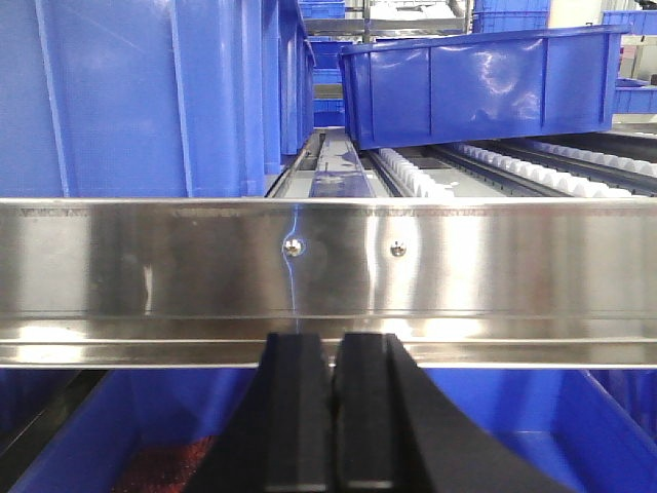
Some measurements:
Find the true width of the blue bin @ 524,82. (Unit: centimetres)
17.0

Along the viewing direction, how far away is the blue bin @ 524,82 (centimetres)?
85.8

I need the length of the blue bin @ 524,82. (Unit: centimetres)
45.0

